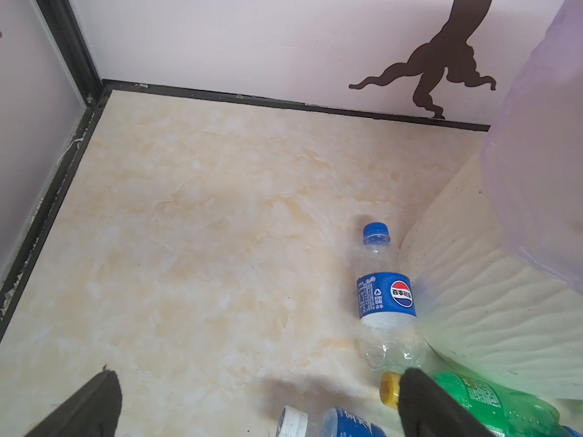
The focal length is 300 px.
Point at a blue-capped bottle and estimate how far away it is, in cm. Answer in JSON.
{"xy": [391, 343], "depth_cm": 34.2}
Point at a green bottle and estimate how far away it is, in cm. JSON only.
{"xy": [518, 417], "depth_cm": 26.3}
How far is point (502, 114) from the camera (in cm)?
20.6
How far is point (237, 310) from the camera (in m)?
0.35
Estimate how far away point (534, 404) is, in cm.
27.5
